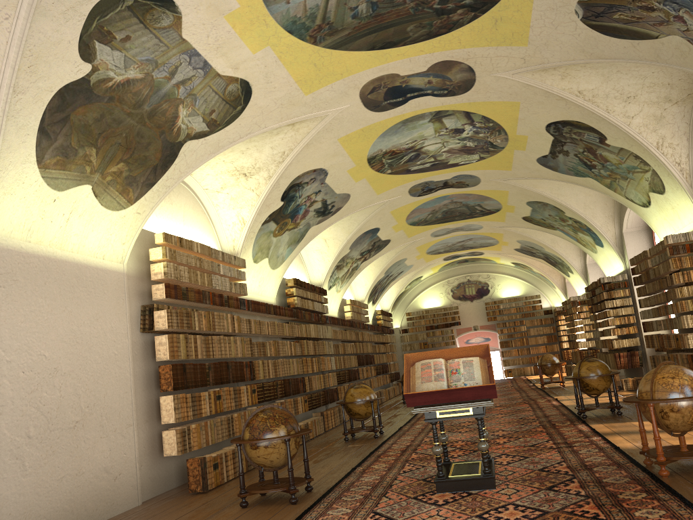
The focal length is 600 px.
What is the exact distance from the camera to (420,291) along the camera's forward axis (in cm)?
3965

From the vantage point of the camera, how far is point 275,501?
9.17 m

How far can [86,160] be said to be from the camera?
9114mm

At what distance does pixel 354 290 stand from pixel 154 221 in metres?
18.7

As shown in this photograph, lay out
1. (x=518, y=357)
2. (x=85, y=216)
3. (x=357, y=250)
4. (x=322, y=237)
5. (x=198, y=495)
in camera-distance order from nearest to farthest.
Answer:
1. (x=85, y=216)
2. (x=198, y=495)
3. (x=322, y=237)
4. (x=357, y=250)
5. (x=518, y=357)

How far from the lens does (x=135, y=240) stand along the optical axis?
11.0 metres

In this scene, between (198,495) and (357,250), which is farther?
(357,250)

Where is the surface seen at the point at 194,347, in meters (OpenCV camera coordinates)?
(-2.99, 1.48, 11.81)

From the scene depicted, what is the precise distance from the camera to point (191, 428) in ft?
36.7

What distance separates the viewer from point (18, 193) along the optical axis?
27.0 ft

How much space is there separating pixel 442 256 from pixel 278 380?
66.3ft

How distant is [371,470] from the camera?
35.1 ft

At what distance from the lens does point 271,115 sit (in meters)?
11.9

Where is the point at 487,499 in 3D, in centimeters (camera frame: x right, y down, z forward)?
(179, 289, 762)

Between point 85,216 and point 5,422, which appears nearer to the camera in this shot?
point 5,422

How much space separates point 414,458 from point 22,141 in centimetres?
839

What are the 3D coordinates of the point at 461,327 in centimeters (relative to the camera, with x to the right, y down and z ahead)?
(745, 357, 3875)

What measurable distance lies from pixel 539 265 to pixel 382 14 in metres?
28.1

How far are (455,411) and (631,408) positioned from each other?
29.2 ft

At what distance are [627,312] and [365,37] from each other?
14314 millimetres

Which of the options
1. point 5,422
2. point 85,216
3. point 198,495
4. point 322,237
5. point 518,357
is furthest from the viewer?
point 518,357

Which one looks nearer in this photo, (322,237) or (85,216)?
(85,216)

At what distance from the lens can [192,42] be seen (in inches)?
350
